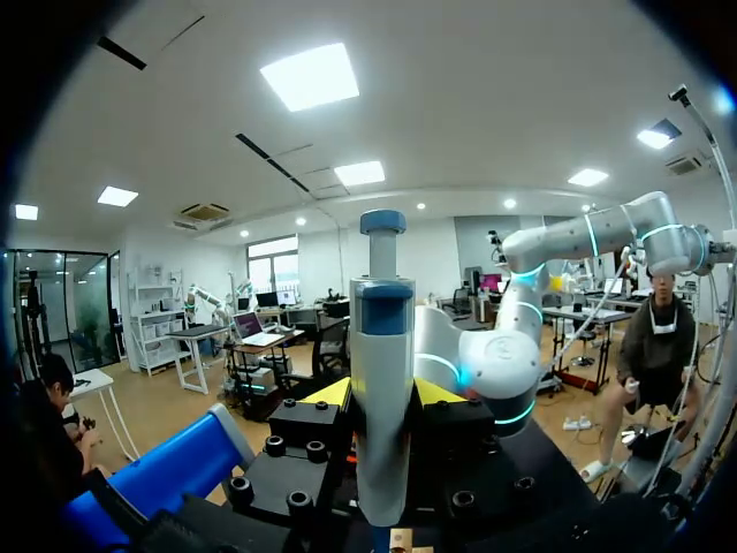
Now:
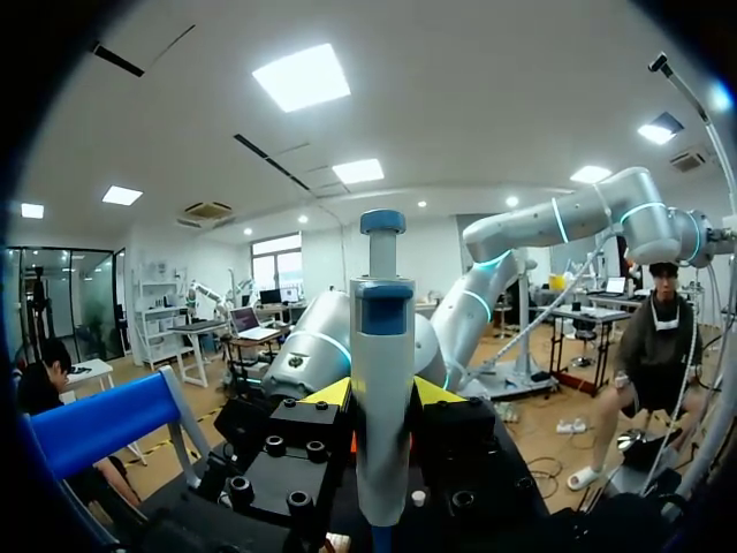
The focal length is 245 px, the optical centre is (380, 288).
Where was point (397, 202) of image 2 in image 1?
[397, 204]
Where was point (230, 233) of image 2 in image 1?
[227, 235]
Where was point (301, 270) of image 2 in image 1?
[297, 272]
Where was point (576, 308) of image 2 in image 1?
[577, 309]
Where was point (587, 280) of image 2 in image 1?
[584, 280]
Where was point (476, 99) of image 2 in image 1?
[482, 103]
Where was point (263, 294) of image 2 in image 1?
[259, 297]
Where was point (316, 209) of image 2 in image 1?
[314, 211]
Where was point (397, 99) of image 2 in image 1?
[405, 101]
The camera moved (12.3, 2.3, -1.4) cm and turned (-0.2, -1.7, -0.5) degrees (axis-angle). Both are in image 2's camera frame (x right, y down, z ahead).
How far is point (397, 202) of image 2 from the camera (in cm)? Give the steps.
Match in image 1: (397, 204)
Lens distortion: small
Without the rotation = (397, 204) rotated by (0.2, 1.7, 0.5) degrees = (405, 203)
Disparity in x = 405 - 397 = 8 px, too small to triangulate
Depth ~ 420.5 cm
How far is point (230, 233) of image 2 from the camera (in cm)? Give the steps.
Match in image 1: (227, 235)
Lens distortion: too large to triangulate
Depth ~ 463.1 cm
